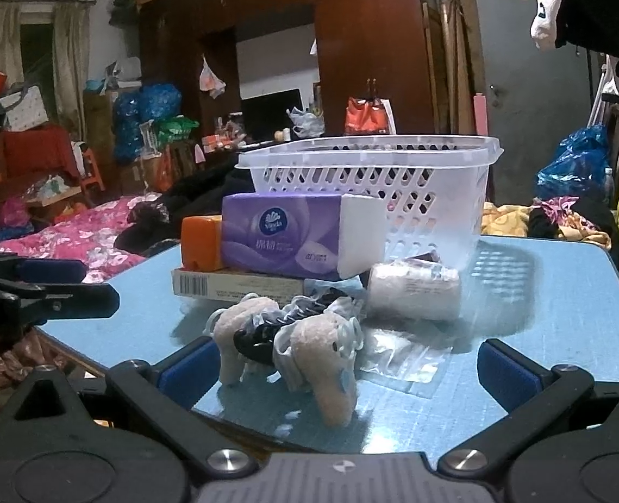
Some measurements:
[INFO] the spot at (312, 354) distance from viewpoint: 0.2 m
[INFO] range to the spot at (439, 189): 0.4 m
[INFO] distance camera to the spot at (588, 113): 2.1 m
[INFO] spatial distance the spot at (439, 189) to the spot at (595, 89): 2.7 m
